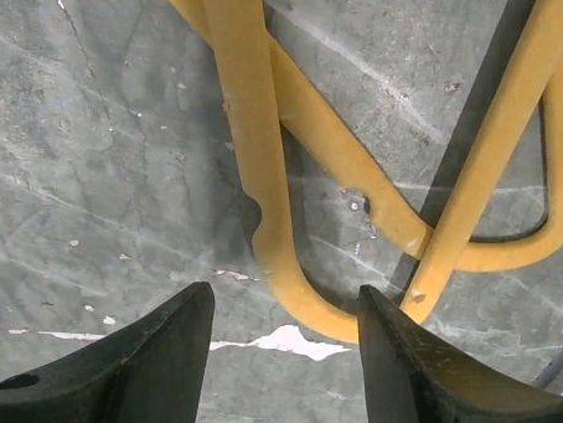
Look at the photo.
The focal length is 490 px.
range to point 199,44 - 0.119 meters
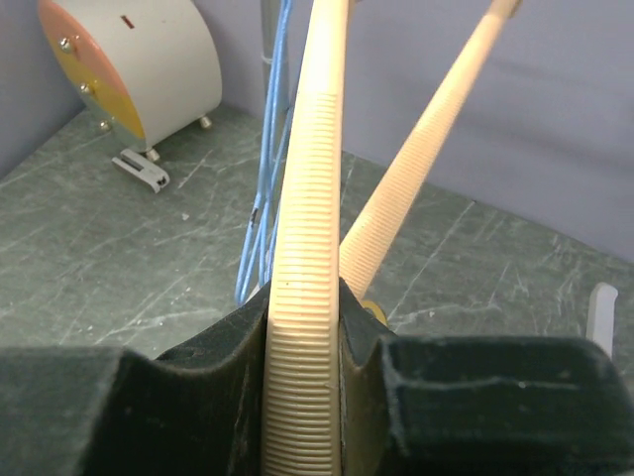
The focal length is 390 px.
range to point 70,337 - 0.548 meters
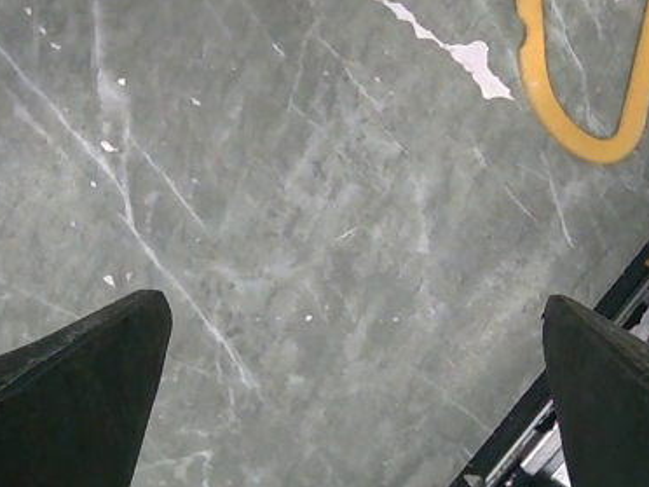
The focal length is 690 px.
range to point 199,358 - 0.363 meters
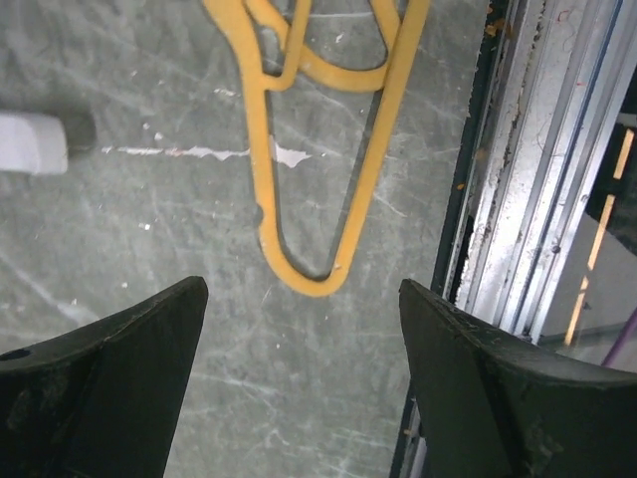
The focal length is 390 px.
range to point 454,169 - 0.271 meters
